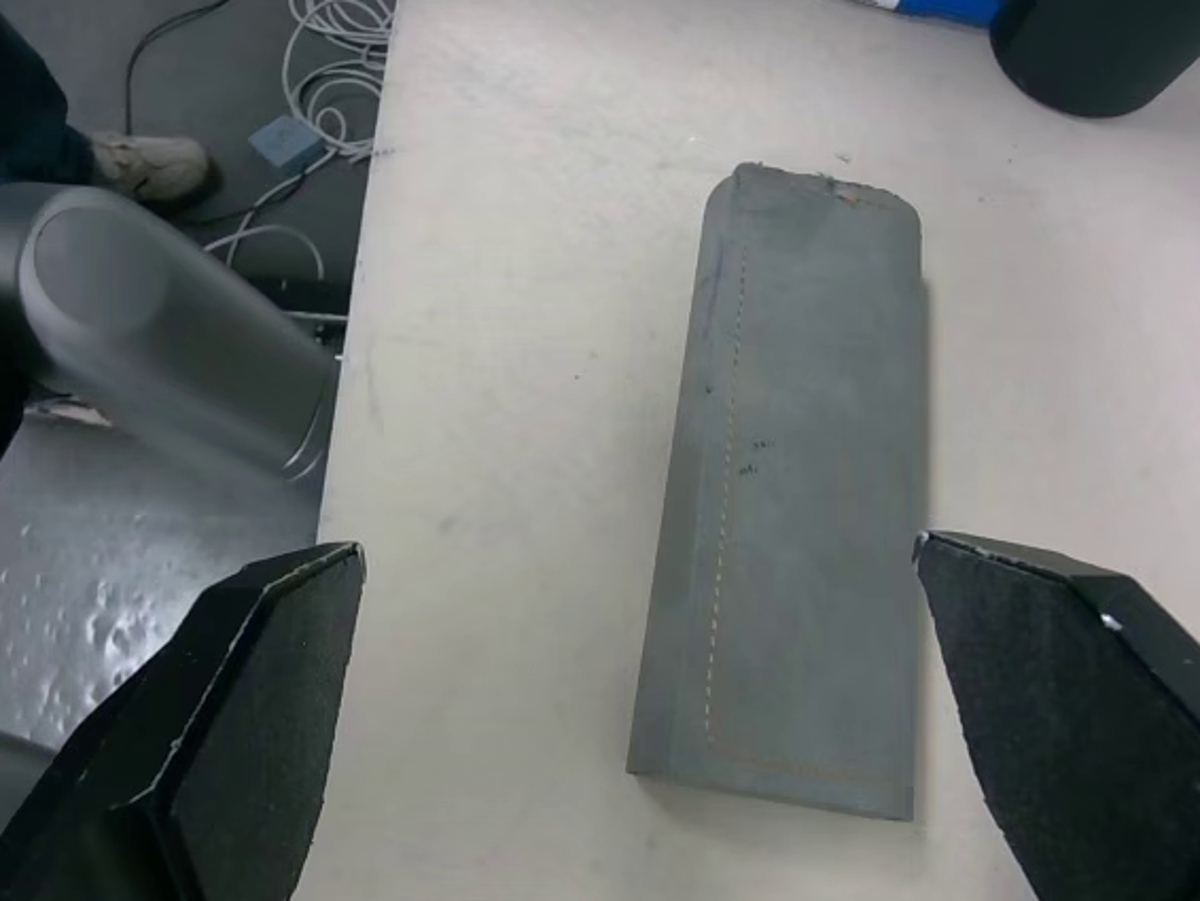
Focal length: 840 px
If I'm looking through this camera, how far away is the grey case?
Roughly 19.1 cm
the grey case broader than 5 cm
(yes/no)
Yes
